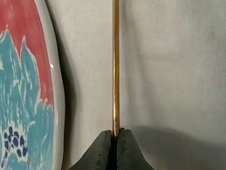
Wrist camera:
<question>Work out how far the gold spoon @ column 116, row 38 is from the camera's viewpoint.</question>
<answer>Approximately 14.4 cm</answer>
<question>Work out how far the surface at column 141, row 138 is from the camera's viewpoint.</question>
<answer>Approximately 14.9 cm</answer>
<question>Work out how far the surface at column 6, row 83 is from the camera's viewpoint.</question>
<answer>Approximately 24.0 cm</answer>
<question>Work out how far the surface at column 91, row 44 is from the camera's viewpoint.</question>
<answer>Approximately 16.2 cm</answer>
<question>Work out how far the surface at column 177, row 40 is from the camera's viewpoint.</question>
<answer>Approximately 12.7 cm</answer>
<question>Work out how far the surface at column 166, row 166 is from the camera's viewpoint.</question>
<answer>Approximately 14.1 cm</answer>
